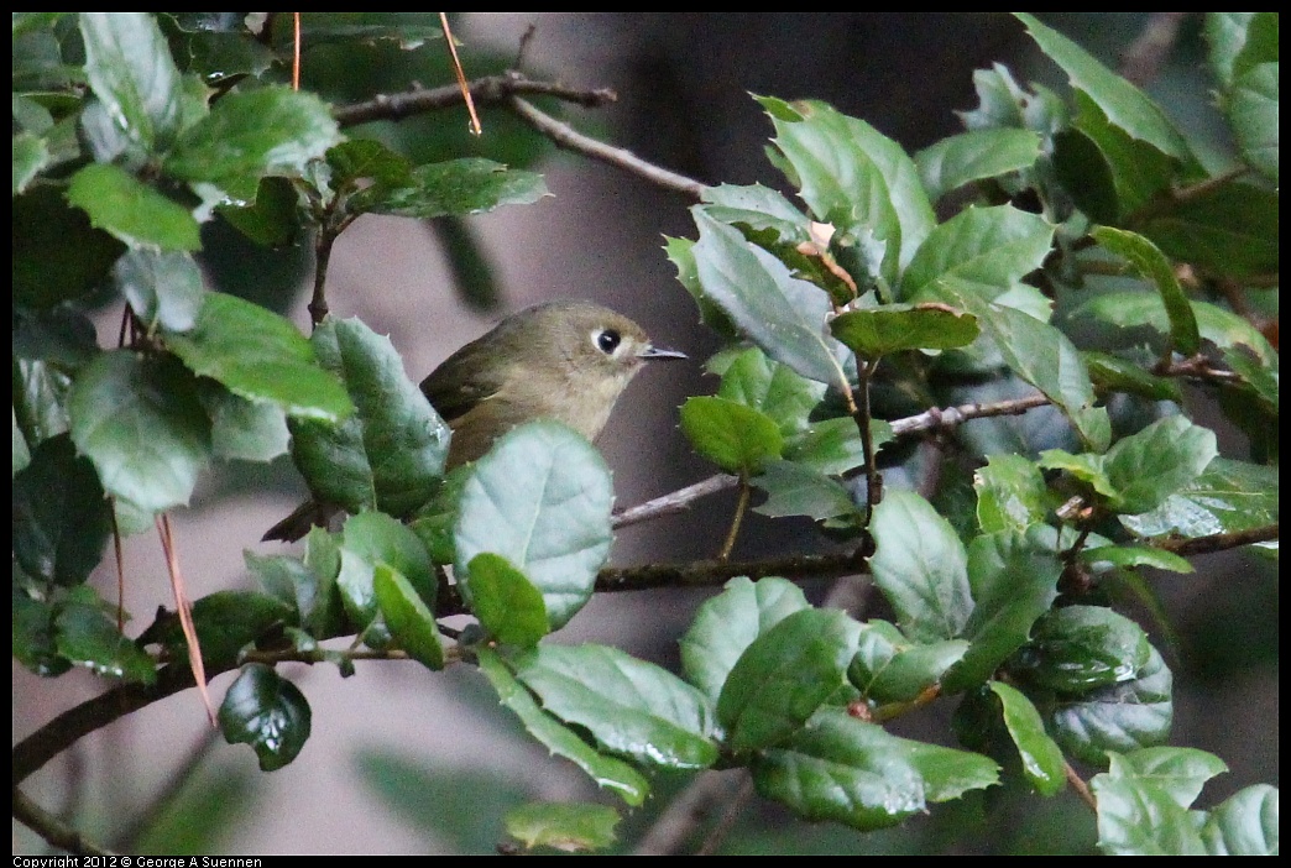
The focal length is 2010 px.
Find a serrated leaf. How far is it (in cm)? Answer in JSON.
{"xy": [863, 774], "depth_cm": 42.0}
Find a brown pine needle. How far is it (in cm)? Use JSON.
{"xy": [184, 613], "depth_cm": 45.1}
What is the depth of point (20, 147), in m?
0.385
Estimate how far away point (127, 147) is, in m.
0.405
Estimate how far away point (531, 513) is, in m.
0.439
